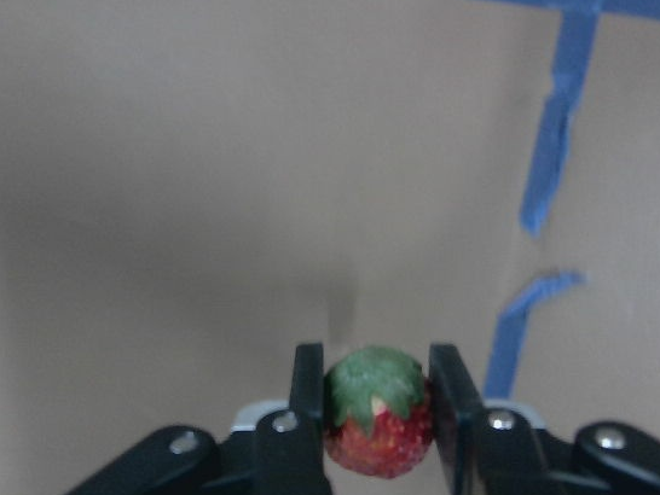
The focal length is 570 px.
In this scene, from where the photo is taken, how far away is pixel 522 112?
0.151m

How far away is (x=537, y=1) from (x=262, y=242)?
9.5 centimetres

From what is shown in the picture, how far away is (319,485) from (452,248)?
9.1 cm

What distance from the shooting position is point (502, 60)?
0.147 metres

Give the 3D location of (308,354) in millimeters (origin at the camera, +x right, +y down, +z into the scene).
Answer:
(-6, 28, 149)

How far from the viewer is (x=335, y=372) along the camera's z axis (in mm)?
146

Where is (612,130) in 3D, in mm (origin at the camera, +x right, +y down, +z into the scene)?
(77, -32, 154)

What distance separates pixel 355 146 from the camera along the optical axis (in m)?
0.152

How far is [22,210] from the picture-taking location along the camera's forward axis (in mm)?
154

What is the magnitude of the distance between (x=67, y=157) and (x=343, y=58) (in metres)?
0.077

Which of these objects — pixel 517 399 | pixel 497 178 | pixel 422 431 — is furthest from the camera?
pixel 517 399

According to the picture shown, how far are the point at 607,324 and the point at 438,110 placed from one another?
8.5 cm

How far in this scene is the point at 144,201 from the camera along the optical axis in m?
0.155

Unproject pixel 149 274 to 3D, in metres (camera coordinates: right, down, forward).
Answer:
(-0.051, 0.008, 0.161)

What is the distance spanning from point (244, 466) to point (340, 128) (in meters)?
0.089

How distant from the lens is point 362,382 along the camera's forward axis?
13.9 cm

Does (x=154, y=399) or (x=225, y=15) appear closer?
(x=225, y=15)

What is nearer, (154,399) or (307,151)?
(307,151)

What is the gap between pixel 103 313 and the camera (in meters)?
0.164

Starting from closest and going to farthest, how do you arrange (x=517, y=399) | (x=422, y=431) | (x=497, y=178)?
(x=422, y=431) → (x=497, y=178) → (x=517, y=399)

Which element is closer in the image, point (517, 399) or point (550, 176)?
point (550, 176)

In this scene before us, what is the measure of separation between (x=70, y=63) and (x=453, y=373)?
124 mm

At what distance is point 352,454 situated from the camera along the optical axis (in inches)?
5.35
